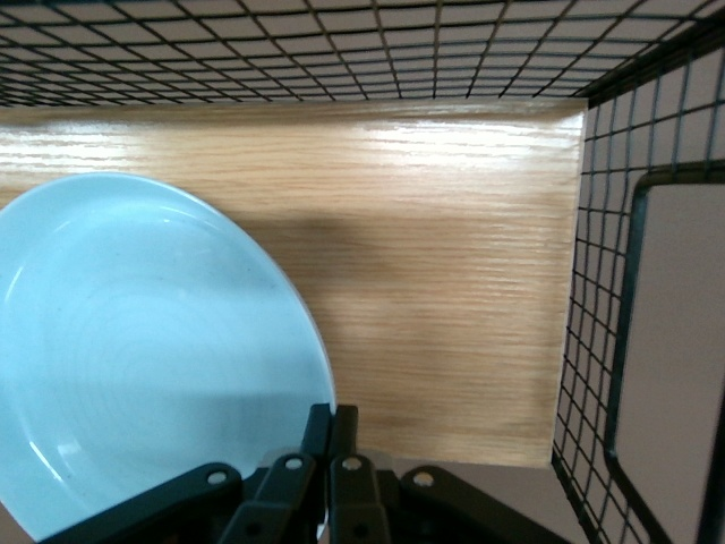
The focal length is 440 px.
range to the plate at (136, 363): 0.192 m
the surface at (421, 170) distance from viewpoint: 0.174 m
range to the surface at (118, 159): 0.190 m
